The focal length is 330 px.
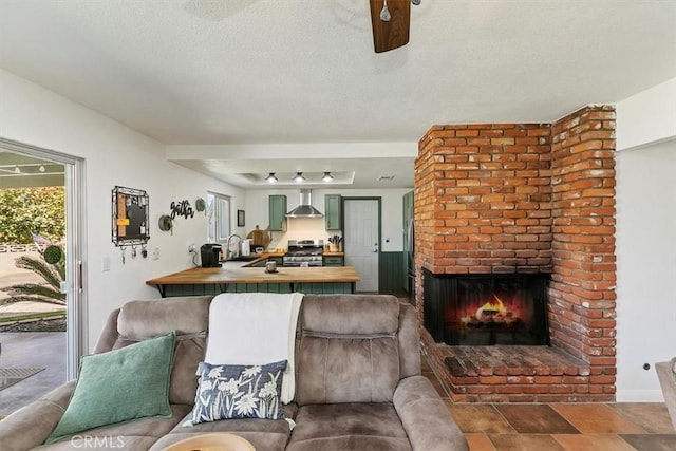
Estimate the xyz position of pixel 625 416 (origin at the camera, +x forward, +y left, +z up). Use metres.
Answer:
(2.34, -2.06, -1.37)

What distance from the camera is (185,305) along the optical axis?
1944mm

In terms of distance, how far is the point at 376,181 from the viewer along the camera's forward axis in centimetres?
536

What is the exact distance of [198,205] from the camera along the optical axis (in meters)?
4.50

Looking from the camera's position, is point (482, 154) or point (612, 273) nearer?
point (612, 273)

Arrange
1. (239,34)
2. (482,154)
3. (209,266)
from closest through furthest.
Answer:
(239,34) < (482,154) < (209,266)

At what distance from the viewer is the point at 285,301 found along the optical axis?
6.27ft

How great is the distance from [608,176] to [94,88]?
12.3 ft

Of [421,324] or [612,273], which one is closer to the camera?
[612,273]

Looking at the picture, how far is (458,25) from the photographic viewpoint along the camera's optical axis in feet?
4.92

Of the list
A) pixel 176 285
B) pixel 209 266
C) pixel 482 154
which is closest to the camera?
pixel 482 154

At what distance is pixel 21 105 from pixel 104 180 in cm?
80

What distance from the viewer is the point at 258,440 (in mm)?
1394

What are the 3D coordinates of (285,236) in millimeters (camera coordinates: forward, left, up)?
(6637, 1064, -215)

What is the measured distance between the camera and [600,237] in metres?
2.51

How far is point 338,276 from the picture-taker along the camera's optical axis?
350 cm

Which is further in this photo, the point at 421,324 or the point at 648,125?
the point at 421,324

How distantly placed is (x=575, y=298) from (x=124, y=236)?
392cm

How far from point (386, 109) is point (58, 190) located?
2.55 meters

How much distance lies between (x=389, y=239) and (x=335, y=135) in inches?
138

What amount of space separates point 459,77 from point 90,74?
226cm

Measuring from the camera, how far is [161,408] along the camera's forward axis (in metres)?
1.62

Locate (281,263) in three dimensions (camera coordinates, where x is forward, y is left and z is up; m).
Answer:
(5.93, 1.03, -0.69)
